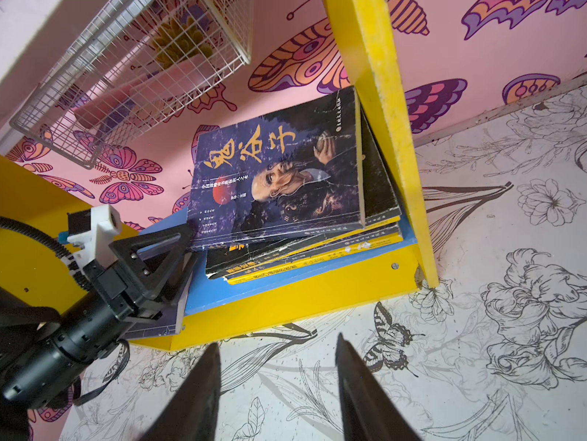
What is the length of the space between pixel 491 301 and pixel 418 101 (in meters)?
0.307

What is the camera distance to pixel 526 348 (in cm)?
28.0

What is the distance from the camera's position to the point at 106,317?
0.771 feet

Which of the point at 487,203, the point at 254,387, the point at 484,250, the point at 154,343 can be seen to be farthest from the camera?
the point at 154,343

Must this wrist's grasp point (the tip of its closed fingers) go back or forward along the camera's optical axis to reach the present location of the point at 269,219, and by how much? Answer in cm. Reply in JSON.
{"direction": "forward", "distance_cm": 14.7}

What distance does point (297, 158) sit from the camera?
25.4cm

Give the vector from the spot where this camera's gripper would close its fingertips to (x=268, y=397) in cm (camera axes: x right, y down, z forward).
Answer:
(-3.1, 19.9, 28.0)

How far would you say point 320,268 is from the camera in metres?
0.275

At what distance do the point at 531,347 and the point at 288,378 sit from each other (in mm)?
290

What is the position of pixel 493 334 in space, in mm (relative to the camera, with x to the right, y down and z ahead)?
(223, 119, 296)

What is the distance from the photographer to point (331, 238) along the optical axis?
0.242 metres

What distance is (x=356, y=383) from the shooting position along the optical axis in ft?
0.245

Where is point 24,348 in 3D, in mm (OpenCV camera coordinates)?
(-238, 106, 205)

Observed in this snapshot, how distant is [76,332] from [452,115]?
603 mm

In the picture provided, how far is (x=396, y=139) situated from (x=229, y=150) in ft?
0.675

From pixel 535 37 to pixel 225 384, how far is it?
26.63 inches

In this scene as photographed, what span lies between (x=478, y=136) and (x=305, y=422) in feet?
1.559

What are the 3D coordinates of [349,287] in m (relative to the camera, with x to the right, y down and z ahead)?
(0.083, 0.095, 0.385)

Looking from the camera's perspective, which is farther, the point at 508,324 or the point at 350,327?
the point at 350,327

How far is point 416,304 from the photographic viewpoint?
34.4 cm

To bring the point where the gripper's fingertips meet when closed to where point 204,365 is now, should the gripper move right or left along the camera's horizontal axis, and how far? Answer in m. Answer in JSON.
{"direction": "left", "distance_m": 0.021}

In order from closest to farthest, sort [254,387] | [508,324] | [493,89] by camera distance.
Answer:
1. [508,324]
2. [254,387]
3. [493,89]

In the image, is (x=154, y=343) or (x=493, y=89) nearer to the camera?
(x=493, y=89)

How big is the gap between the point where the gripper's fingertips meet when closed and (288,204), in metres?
0.157

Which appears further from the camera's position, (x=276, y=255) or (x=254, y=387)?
(x=254, y=387)

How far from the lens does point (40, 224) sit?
0.365m

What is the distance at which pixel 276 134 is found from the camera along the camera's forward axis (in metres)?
0.277
